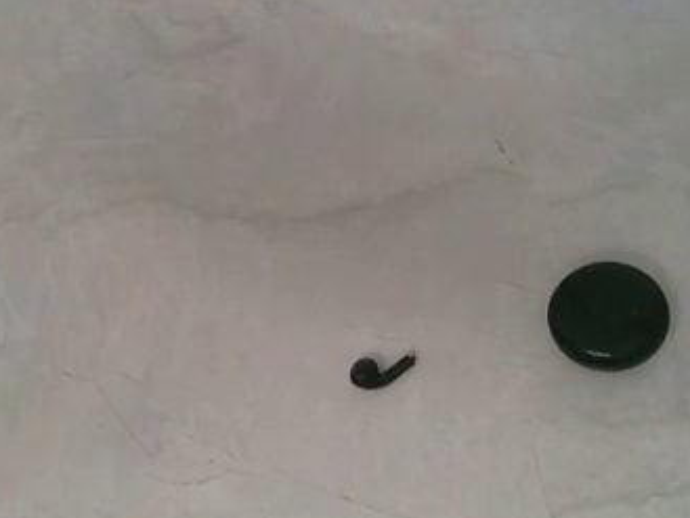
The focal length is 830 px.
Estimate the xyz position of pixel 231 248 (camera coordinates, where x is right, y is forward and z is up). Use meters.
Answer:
(-0.065, 0.468, 0.006)

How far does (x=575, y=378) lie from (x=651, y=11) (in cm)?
19.5

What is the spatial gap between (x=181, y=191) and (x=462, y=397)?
0.700ft

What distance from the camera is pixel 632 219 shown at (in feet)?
1.314

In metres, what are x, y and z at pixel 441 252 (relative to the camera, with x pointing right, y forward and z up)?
(0.048, 0.425, 0.003)

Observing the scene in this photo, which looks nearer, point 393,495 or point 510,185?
point 393,495

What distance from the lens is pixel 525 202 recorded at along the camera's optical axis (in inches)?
16.58

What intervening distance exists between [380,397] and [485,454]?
5.7cm

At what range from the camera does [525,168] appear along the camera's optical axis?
428 mm

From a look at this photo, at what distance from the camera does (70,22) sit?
1.947 ft

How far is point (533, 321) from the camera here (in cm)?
39.7

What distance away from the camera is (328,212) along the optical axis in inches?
17.96

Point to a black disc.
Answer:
[609,315]

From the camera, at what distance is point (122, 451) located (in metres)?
0.440

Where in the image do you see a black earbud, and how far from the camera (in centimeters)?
[376, 376], 40.5 centimeters

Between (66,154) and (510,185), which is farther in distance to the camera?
(66,154)

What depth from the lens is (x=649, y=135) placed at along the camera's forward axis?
0.414 m

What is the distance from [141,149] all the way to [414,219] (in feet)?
0.629

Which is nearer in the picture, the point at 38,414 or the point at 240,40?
the point at 38,414
